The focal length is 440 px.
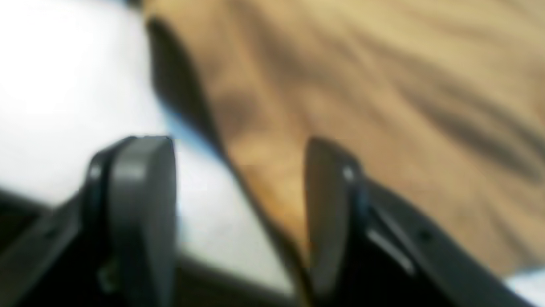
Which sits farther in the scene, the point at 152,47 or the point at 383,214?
the point at 152,47

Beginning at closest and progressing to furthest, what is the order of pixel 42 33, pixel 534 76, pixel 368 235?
pixel 368 235 < pixel 42 33 < pixel 534 76

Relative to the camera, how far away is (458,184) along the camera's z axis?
0.161m

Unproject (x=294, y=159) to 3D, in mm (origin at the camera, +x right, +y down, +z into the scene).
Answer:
(7, 2, 145)

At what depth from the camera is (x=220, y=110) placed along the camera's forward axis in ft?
0.455

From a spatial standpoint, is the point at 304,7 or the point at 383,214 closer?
the point at 383,214

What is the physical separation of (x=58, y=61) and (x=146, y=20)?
0.100 ft

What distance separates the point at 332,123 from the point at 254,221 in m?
0.044

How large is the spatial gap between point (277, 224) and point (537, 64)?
139 millimetres

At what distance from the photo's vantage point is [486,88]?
0.179 metres

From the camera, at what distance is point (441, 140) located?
0.167 meters

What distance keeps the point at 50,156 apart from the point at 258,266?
69mm

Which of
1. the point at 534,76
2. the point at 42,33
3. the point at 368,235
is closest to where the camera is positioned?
the point at 368,235

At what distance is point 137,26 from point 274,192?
2.98 inches

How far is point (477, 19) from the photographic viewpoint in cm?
21.0

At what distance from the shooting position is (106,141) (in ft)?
0.428

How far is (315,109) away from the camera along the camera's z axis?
0.153 metres

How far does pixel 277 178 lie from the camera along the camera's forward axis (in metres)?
0.141

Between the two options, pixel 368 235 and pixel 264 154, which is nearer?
pixel 368 235

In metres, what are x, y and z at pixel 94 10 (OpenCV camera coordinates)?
(-0.061, -0.049, 0.152)

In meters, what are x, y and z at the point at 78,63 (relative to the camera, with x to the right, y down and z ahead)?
(-0.062, -0.028, 0.139)

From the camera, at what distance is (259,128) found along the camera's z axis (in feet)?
0.473

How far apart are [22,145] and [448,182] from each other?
0.455ft
